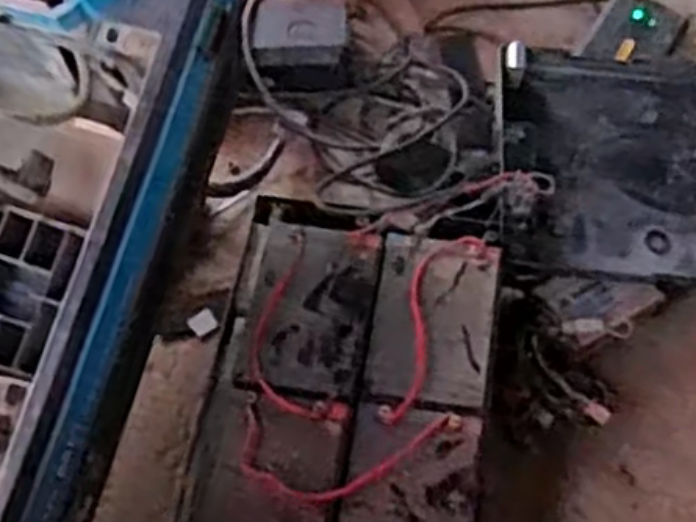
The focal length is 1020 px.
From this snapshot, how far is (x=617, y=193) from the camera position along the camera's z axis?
36.24 inches

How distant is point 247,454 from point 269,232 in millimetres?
194

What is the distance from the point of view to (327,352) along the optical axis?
80.1 centimetres

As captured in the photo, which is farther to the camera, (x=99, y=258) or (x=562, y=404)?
(x=562, y=404)

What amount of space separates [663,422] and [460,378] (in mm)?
210

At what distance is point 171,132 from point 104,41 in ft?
0.272

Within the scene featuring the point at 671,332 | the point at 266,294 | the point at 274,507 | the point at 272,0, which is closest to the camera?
the point at 274,507

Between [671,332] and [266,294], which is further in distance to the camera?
[671,332]

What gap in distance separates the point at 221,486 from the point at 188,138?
25.2cm

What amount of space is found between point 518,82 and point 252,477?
1.411 feet

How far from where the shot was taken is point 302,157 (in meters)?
1.009

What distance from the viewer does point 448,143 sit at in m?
0.979

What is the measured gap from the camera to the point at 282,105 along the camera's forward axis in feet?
3.306

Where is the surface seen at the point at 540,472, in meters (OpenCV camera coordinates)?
(0.159, 0.174, 0.844)

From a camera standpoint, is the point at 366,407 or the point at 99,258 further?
the point at 366,407

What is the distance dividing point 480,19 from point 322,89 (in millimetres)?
190

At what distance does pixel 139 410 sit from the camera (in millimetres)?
893

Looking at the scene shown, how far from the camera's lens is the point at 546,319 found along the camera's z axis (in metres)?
0.874

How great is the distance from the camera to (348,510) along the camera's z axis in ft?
2.405

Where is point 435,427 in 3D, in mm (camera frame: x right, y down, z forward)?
(66, 124, 766)

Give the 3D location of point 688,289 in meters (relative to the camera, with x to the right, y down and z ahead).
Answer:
(0.308, 0.026, 0.913)

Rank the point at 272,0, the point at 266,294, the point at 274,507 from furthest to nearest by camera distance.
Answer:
1. the point at 272,0
2. the point at 266,294
3. the point at 274,507

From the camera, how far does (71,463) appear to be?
687 millimetres
